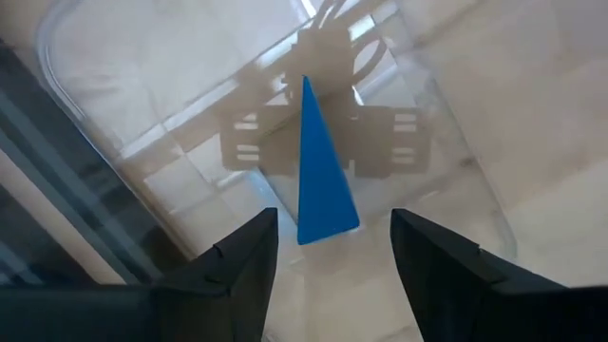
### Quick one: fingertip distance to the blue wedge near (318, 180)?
18 millimetres.

